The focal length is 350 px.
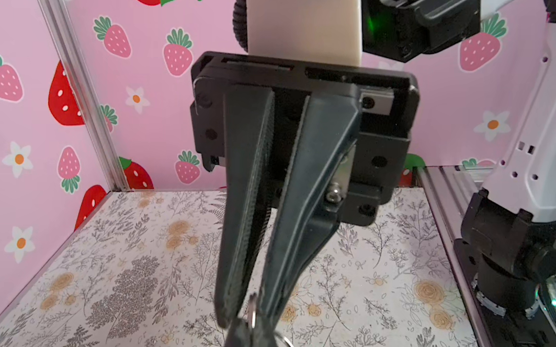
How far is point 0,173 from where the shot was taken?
60.4cm

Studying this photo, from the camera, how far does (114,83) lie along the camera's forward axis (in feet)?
2.535

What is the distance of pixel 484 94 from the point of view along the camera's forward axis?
0.679 m

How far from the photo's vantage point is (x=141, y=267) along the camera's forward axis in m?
0.636

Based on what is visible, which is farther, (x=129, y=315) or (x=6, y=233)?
(x=6, y=233)

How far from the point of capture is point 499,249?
0.426 m

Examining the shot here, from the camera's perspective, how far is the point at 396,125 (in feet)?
0.524

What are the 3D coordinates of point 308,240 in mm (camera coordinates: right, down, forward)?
(12, 25, 151)

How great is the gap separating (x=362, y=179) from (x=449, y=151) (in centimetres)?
65.5

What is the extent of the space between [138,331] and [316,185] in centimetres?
51.2

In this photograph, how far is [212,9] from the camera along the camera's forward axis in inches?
25.76

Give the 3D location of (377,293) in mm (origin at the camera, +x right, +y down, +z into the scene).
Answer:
(140, 159, 539)

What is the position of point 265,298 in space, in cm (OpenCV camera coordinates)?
(-0.4, 3.4, 10.6)

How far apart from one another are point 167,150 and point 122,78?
0.191 metres

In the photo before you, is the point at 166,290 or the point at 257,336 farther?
the point at 166,290

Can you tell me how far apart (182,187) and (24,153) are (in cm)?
35.7

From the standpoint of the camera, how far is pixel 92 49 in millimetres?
737

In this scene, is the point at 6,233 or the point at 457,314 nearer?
the point at 457,314

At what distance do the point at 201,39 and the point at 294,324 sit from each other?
0.516 m

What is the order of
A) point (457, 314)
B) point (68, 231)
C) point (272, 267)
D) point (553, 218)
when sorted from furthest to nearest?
point (68, 231) → point (457, 314) → point (553, 218) → point (272, 267)

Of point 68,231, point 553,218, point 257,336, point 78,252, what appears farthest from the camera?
point 68,231

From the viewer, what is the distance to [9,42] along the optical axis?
0.607 metres

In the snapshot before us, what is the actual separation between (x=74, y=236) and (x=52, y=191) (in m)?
0.102
